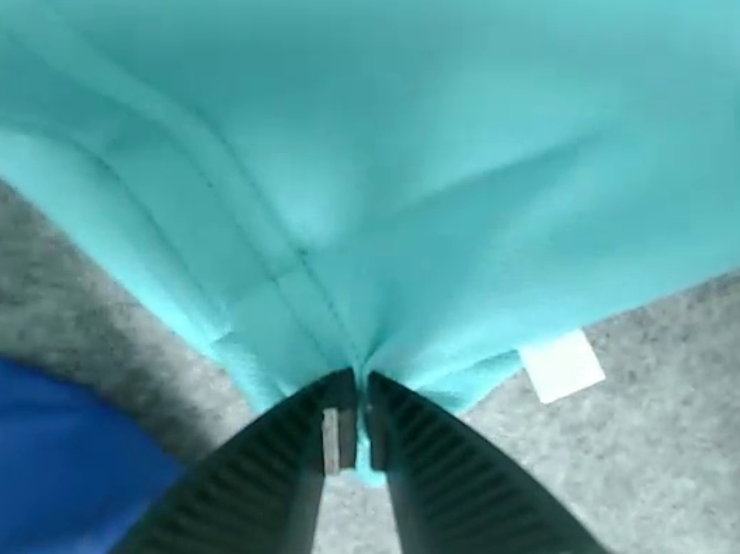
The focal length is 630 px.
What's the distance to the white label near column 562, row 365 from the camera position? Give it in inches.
6.1 in from the camera.
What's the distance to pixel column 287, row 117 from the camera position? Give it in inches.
4.5 in from the camera.
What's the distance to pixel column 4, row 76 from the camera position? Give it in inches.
4.1 in from the camera.
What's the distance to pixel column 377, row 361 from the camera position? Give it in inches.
5.2 in from the camera.
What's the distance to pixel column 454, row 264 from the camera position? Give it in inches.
5.0 in from the camera.
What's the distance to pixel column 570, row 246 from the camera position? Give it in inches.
5.1 in from the camera.
